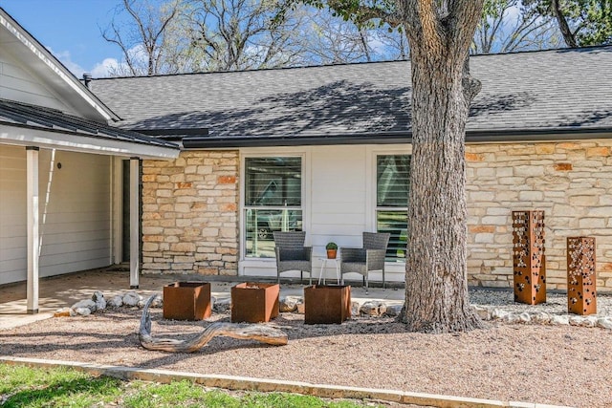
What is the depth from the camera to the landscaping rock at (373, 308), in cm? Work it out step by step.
Edges: (359, 308), (386, 308)
Actual size across the line of sight ≈ 30.6 cm
Apparent size = 386 − 359 = 27 px
Focal length ≈ 610 px
Distance = focal length × actual size ÷ apparent size = 610 × 30.6 ÷ 27 = 691.3 cm
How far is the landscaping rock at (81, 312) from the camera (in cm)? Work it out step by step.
Edges: (74, 311), (91, 311)
Actual size across the line of sight ≈ 20.2 cm
Apparent size = 91 − 74 = 17 px
Distance = focal length × actual size ÷ apparent size = 610 × 20.2 ÷ 17 = 724.8 cm
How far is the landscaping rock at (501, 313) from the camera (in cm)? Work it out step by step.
Edges: (490, 312), (508, 316)
Actual size across the line of sight ≈ 19.2 cm
Apparent size = √((508 − 490)² + (316 − 312)²) = 18 px
Distance = focal length × actual size ÷ apparent size = 610 × 19.2 ÷ 18 = 650.7 cm
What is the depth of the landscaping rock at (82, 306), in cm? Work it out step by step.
Edges: (70, 309), (95, 306)
Actual size across the line of sight ≈ 30.5 cm
Apparent size = √((95 − 70)² + (309 − 306)²) = 25 px
Distance = focal length × actual size ÷ apparent size = 610 × 30.5 ÷ 25 = 744.2 cm
